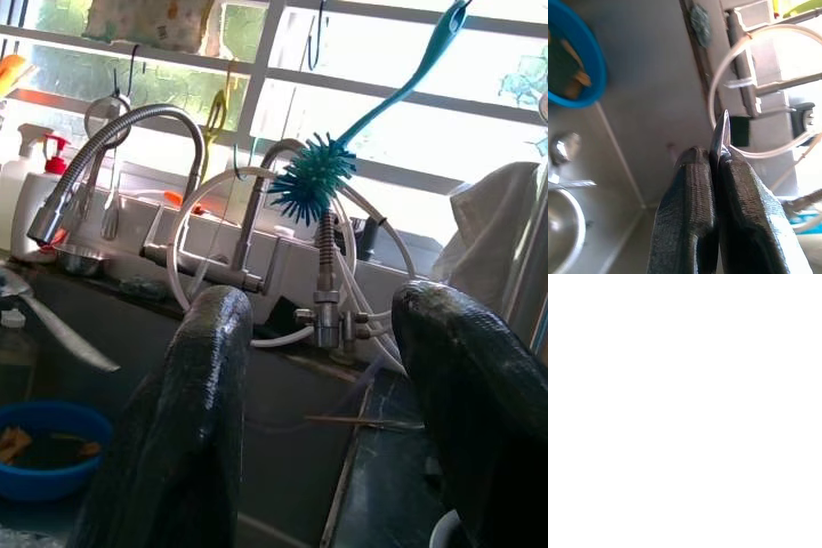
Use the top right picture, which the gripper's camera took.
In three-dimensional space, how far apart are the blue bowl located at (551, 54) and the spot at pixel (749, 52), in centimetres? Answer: ~31 cm.
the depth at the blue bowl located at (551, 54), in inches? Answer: ~14 in.
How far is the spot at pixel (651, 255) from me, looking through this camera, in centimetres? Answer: ~6 cm.
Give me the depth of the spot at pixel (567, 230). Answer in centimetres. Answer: ~32 cm.
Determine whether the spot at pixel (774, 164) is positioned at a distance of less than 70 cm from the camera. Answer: Yes.
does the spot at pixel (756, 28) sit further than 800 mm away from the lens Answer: No.
